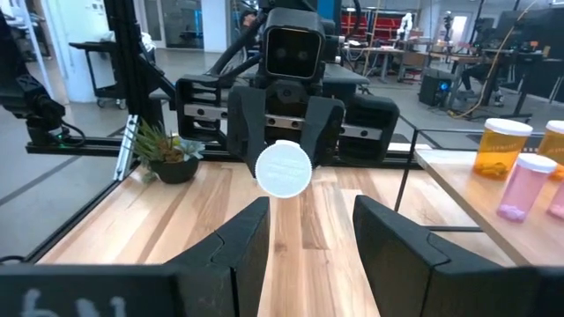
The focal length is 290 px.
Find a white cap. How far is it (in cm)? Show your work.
Location: (283, 166)
Opposite edges: (262, 188), (304, 152)
Apparent size = sqrt((304 - 262)^2 + (188 - 152)^2) = 55 px
Real size ≈ 2.6 cm
Distance from the camera = focal length * real size / apparent size = 290 * 2.6 / 55 = 13.7 cm
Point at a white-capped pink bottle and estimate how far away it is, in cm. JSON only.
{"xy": [535, 166], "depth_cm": 24.5}
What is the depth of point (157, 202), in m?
0.522
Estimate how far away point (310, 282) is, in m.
0.376
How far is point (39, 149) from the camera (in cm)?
67.3
